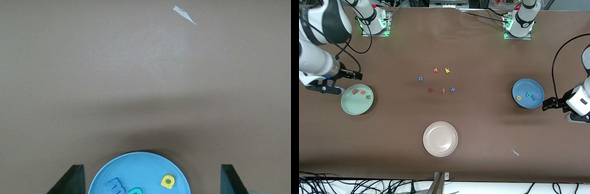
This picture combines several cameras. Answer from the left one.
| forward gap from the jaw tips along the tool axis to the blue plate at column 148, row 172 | 28 centimetres. |
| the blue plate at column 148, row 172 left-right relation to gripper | Left. |
